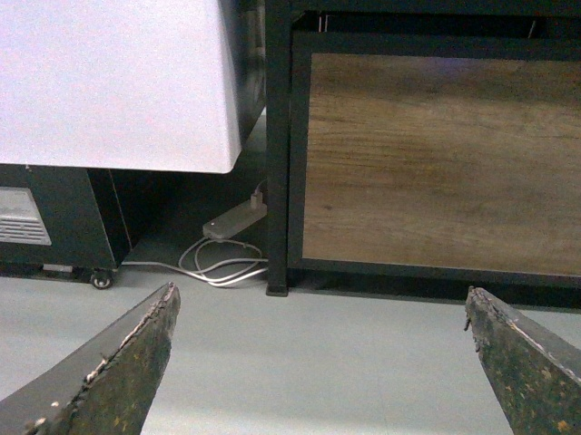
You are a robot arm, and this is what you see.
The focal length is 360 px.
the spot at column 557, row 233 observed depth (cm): 68
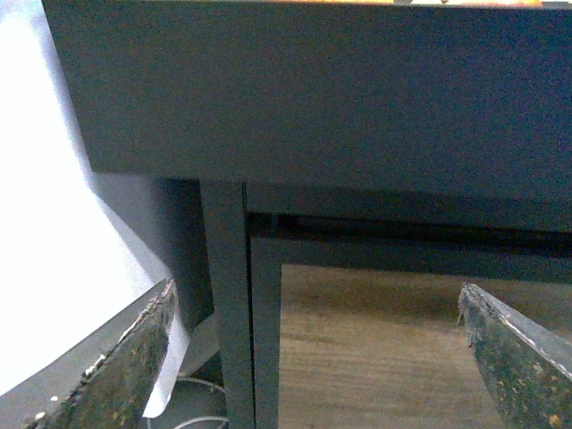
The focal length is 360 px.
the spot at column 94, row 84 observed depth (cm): 20
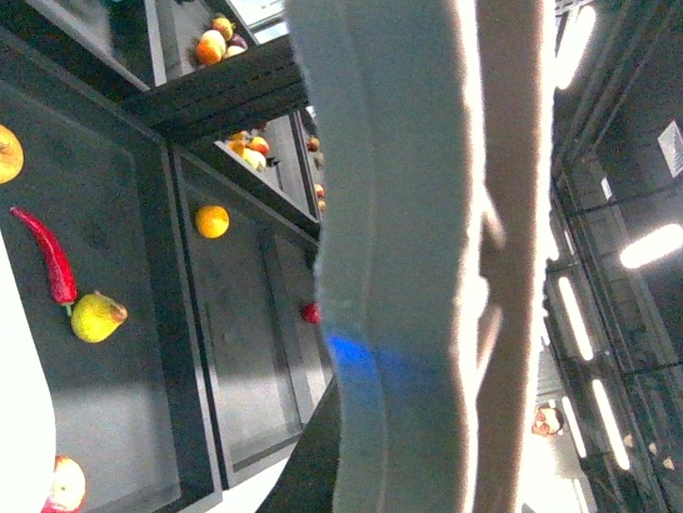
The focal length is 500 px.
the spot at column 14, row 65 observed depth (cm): 72
